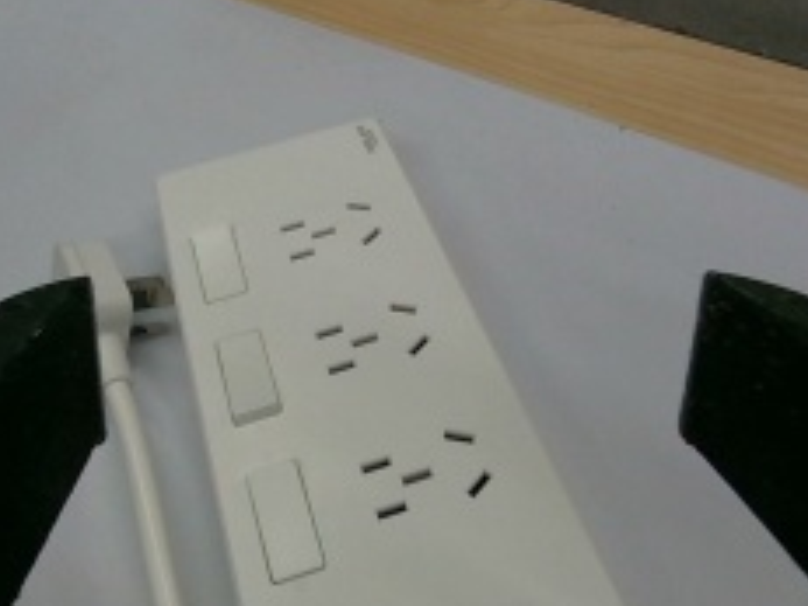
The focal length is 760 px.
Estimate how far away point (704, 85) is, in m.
0.342
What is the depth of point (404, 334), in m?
0.223
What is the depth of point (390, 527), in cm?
18.8
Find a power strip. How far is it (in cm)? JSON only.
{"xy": [424, 579], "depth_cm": 18.0}
